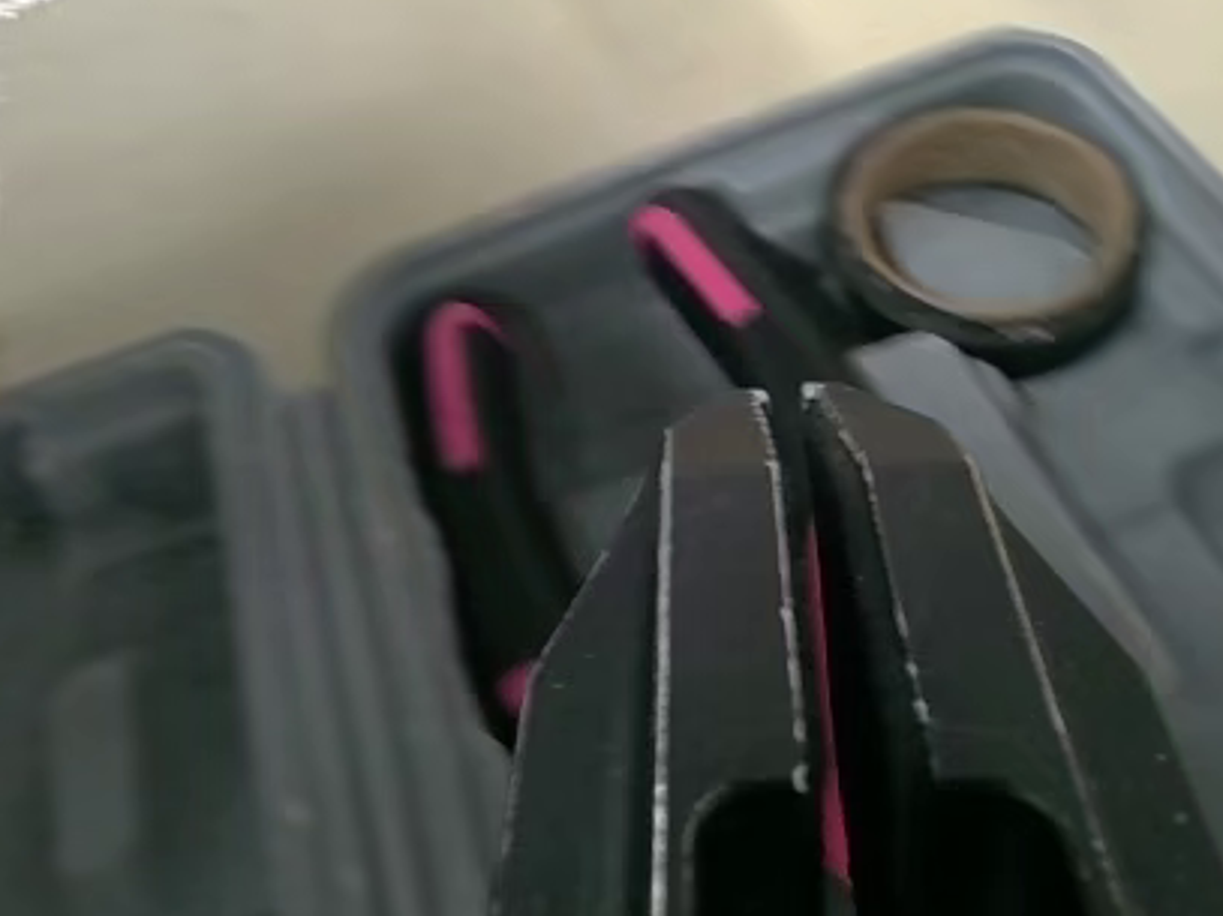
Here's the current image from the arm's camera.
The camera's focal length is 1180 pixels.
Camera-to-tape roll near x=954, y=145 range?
about 163 millimetres
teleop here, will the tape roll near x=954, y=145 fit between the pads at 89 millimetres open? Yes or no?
yes
